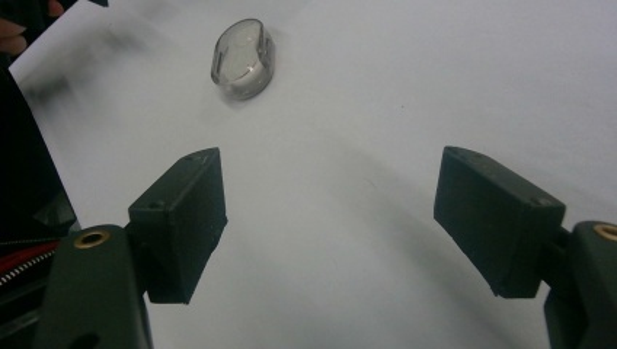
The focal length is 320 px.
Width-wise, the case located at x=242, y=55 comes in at 4 centimetres.
